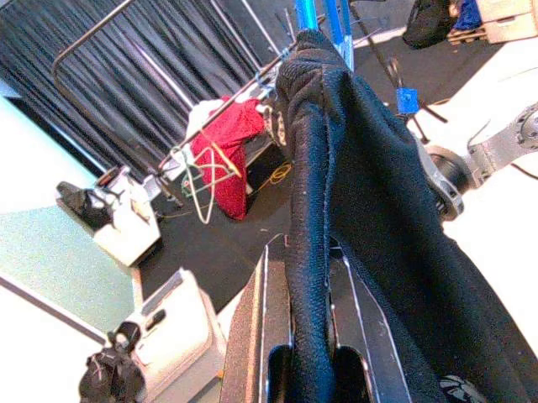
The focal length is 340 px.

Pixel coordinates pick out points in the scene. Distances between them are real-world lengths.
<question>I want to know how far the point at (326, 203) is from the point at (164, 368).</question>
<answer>The estimated distance from the point at (164, 368) to the point at (326, 203) is 120.9 centimeters.</answer>
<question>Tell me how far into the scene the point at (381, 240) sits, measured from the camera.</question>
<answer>The depth of the point at (381, 240) is 10.6 centimeters.</answer>
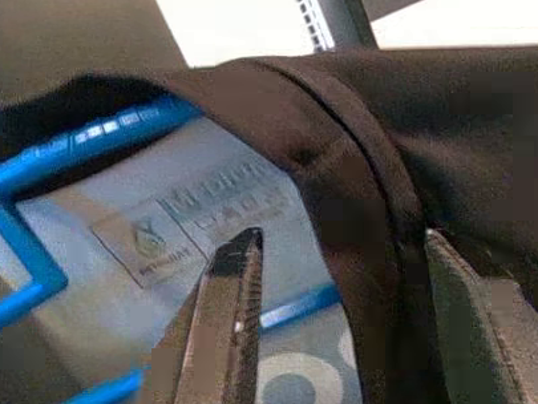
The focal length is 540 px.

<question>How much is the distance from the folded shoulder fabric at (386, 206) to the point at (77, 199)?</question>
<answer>The distance of the folded shoulder fabric at (386, 206) from the point at (77, 199) is about 7.9 centimeters.</answer>
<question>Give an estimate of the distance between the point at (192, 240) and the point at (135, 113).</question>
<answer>Between the point at (192, 240) and the point at (135, 113), the distance is 3.2 centimeters.</answer>
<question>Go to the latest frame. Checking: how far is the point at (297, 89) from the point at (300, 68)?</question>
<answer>Measured point to point, the point at (297, 89) and the point at (300, 68) are 0.5 centimeters apart.</answer>
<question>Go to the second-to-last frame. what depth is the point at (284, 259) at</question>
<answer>The distance between the lens and the point at (284, 259) is 7.7 centimeters.</answer>
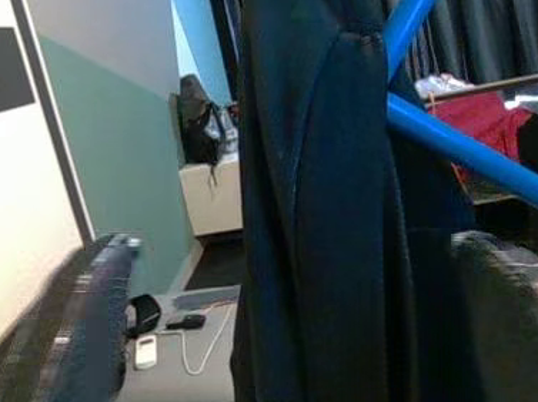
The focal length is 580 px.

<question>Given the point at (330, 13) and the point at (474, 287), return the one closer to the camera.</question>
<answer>Between the point at (330, 13) and the point at (474, 287), the lens is nearest to the point at (474, 287).</answer>
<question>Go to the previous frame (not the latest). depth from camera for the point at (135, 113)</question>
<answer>From the lens, the point at (135, 113) is about 12.2 centimeters away.</answer>
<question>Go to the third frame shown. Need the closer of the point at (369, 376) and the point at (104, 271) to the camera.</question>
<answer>Weighing the point at (369, 376) against the point at (104, 271) for camera distance, the nearer is the point at (104, 271).</answer>
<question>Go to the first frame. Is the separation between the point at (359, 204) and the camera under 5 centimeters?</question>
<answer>No</answer>
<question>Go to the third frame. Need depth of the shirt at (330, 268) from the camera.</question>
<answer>The camera sees the shirt at (330, 268) at a depth of 12.1 centimeters.</answer>
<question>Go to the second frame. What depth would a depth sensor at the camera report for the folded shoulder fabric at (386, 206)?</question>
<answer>From the lens, the folded shoulder fabric at (386, 206) is about 10.4 centimeters away.</answer>
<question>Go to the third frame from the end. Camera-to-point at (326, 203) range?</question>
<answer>Measured from the camera, the point at (326, 203) is 7.7 centimeters away.</answer>
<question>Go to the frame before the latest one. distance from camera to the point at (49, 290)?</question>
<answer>The point at (49, 290) appears at a camera distance of 13.5 centimeters.</answer>
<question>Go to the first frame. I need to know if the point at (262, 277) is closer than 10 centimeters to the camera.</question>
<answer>Yes</answer>
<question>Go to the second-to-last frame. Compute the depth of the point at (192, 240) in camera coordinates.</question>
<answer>Judging by eye, the point at (192, 240) is 12.8 centimeters from the camera.</answer>
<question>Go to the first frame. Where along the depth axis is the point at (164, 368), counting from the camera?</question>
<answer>The distance between the lens and the point at (164, 368) is 109.7 centimeters.</answer>
